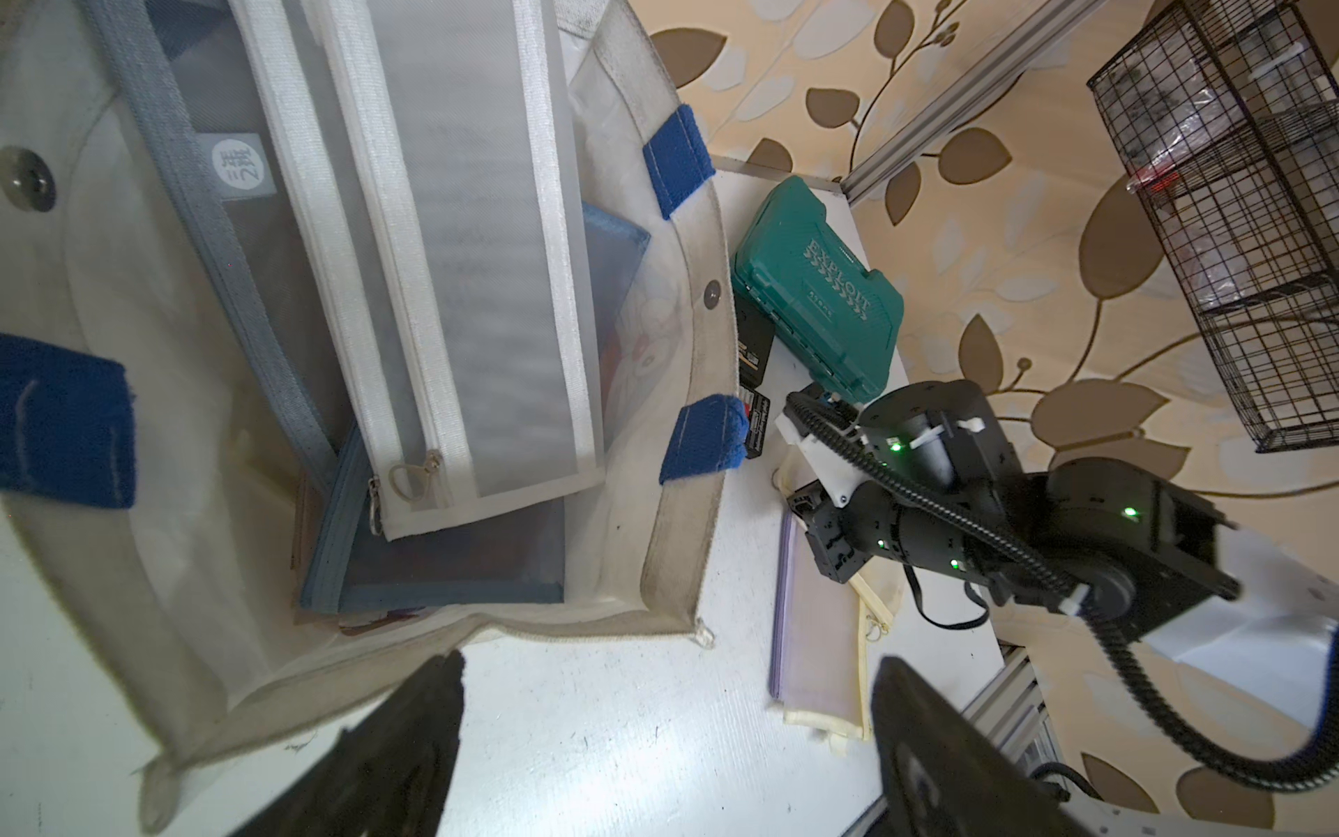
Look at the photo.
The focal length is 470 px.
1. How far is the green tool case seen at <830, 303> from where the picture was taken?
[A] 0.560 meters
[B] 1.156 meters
[A]
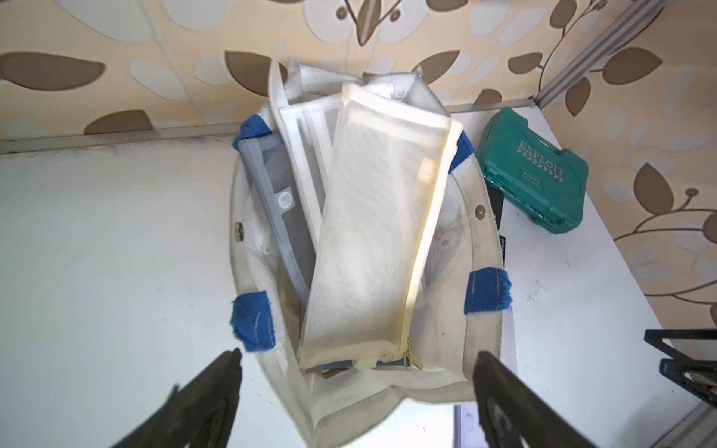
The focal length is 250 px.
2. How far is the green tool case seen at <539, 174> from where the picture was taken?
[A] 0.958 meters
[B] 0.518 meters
[B]
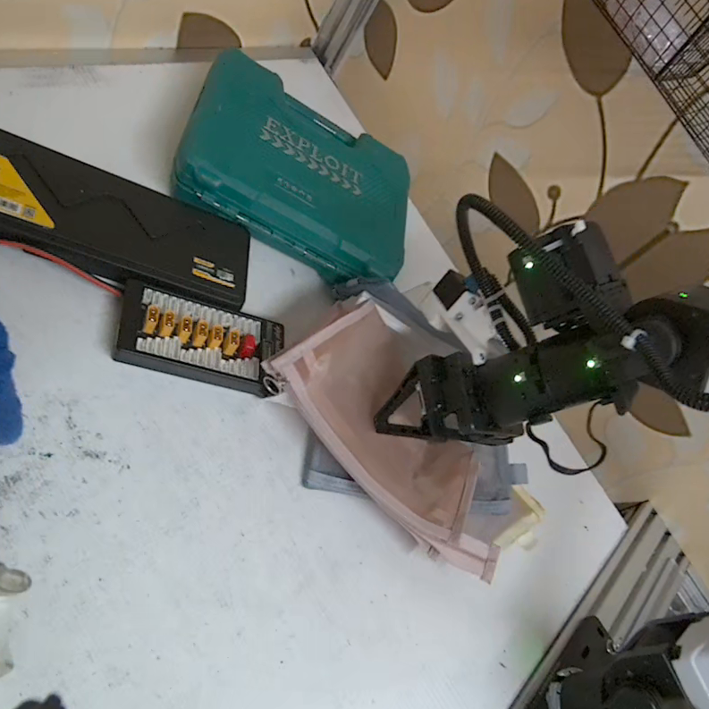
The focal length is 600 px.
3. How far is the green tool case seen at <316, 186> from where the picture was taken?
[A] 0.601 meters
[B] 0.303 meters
[A]
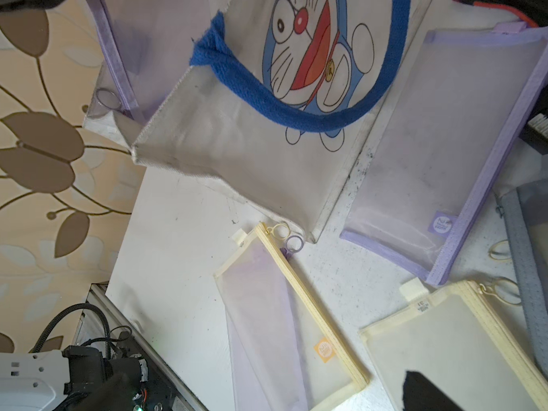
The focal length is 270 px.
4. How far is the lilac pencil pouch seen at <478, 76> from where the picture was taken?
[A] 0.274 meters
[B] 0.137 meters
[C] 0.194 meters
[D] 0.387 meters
[A]
